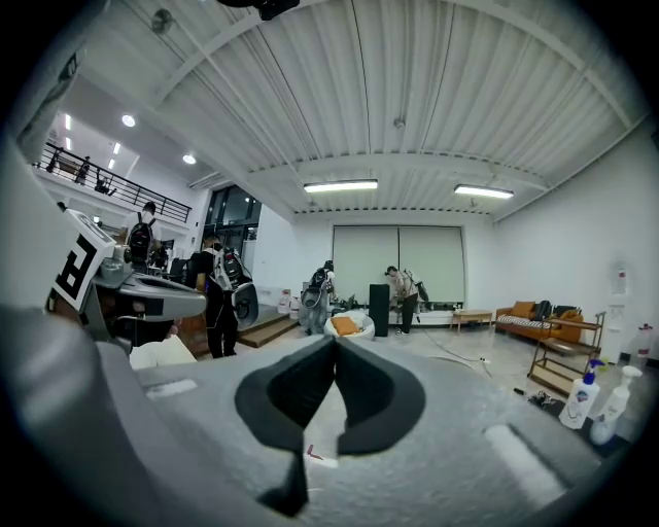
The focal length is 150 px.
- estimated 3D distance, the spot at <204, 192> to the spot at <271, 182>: 6.0 meters
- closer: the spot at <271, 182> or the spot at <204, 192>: the spot at <271, 182>
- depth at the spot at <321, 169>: 2.2 meters
